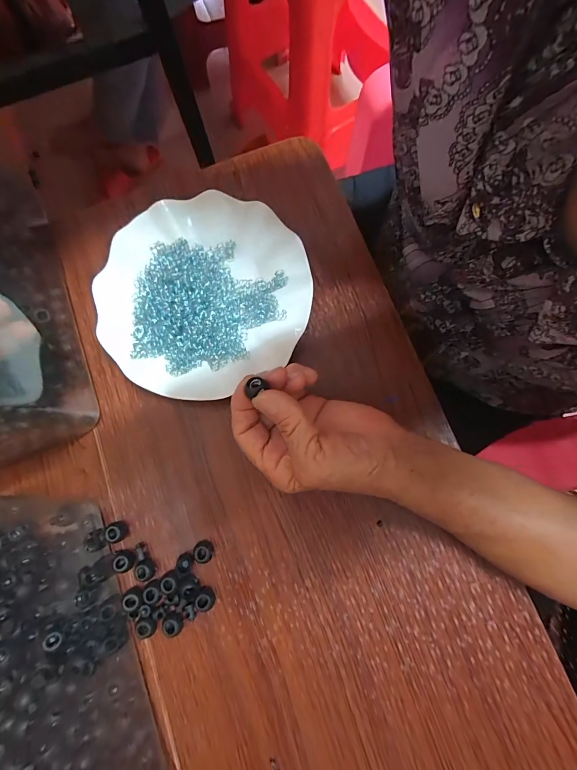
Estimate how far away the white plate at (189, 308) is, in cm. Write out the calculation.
Opposite edges: (91, 296), (313, 296)
Physical span ≈ 19.2 cm
Apparent span = 313 - 91 = 222 px
Focal length ≈ 330 px
Depth = focal length * physical span / apparent span = 330 * 19.2 / 222 = 28.5 cm
